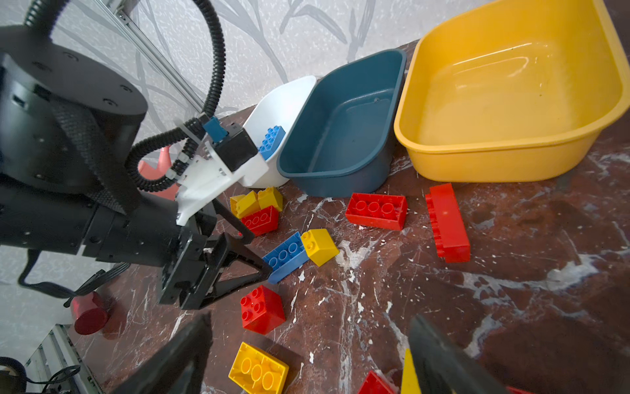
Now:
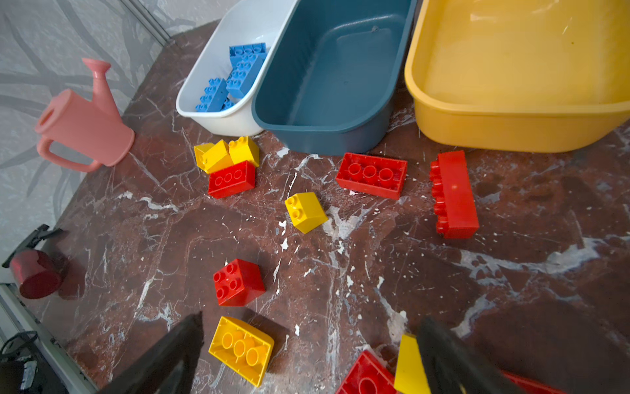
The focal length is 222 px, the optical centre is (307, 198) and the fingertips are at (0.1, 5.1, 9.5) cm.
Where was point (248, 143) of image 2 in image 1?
[273, 192]
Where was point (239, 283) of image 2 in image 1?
[262, 306]
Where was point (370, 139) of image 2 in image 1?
[374, 181]
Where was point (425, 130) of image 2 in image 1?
[420, 171]
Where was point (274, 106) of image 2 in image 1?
[295, 161]
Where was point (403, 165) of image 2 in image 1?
[402, 200]
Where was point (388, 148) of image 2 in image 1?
[391, 189]
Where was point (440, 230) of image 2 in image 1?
[440, 255]
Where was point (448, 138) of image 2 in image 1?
[441, 175]
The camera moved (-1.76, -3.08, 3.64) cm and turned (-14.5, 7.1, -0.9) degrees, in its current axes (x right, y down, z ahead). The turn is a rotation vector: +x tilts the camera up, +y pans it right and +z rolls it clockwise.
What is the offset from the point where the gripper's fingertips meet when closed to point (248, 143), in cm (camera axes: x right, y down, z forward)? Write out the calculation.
In image 1: (273, 192)
Lens distortion: small, but non-square pixels can throw off triangulation
Depth ≈ 30.4 cm
Right of the camera ≈ -8.1 cm
Down from the camera ≈ -7.0 cm
Offset = (right, down, depth) - fingertips = (-8.1, -7.0, 30.4) - (0.1, 5.1, 9.5) = (-8.2, -12.1, 20.9) cm
Between the fingers? no
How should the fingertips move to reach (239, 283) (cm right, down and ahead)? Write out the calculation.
In image 1: (262, 306)
Lens distortion: small
Without the rotation = (262, 306) rotated by (14.5, -7.1, 0.9) degrees = (236, 244)
Disparity in y = 244 - 283 = -39 px
Pixels from centre = 244 - 198 = 46 px
Depth = (focal length * move down - pixels from centre * move ahead) / disparity = (222 * (-3.08) - 46 * 3.64) / (-39) = (-683.76 - 167.44) / (-39) = -851.2 / (-39) = 21.8 cm
Right of the camera ≈ -6.7 cm
Down from the camera ≈ 7.8 cm
Offset = (right, down, depth) - fingertips = (-6.7, 7.8, 21.8) - (0.1, 5.1, 9.5) = (-6.8, 2.7, 12.3) cm
Between the fingers? no
